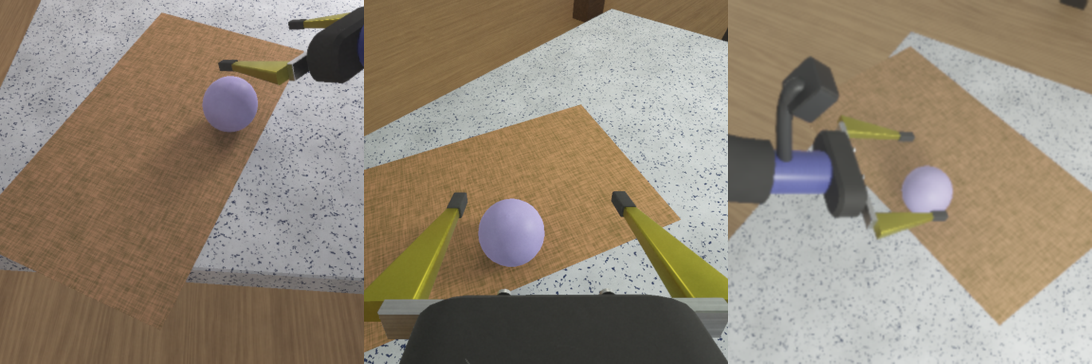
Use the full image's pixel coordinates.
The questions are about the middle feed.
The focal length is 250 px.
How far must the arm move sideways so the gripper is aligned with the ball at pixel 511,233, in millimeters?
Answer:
About 21 millimeters to the left, I think.
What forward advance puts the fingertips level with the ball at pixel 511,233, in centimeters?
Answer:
Roughly 1.4 centimeters ahead of the tips.
